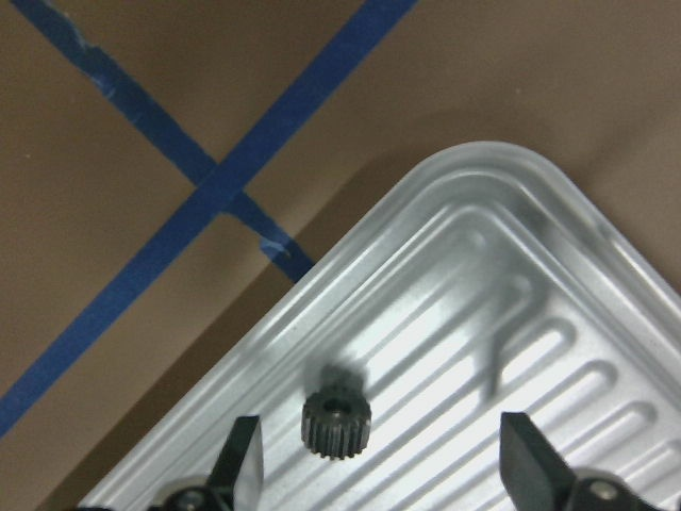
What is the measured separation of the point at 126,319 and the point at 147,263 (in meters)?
0.02

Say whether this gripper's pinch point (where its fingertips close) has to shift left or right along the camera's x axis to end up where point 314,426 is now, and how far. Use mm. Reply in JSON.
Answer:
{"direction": "left", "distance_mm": 20}

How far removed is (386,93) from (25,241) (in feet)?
0.40

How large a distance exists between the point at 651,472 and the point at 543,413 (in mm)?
43

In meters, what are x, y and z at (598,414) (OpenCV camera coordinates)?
(0.082, 0.051, 0.158)

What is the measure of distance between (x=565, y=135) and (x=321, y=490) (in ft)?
0.46

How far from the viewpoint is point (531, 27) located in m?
0.13

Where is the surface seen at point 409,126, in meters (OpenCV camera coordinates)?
(0.019, -0.036, 0.138)

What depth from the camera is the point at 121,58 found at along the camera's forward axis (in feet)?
0.46

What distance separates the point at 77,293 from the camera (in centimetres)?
16.2

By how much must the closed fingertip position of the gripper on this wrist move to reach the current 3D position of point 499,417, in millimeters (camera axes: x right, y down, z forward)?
(39, -5, 1)

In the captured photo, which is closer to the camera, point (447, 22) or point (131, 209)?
point (447, 22)

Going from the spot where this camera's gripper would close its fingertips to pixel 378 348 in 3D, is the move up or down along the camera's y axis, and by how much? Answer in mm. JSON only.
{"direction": "up", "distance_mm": 28}

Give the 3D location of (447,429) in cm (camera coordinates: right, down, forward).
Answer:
(3.5, 5.8, 16.4)

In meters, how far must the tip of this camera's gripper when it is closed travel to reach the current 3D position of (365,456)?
0.02

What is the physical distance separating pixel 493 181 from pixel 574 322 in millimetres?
52

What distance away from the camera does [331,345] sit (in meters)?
0.16

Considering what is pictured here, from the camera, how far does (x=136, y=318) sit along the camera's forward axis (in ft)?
0.53

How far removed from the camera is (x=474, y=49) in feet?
0.43

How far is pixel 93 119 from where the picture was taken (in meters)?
0.14

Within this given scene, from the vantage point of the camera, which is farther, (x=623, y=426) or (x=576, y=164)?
(x=623, y=426)

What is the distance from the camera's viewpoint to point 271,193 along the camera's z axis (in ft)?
0.48

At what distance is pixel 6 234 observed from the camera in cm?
15.8

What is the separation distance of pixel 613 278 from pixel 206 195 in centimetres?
12.1

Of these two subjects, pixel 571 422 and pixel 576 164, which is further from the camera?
pixel 571 422
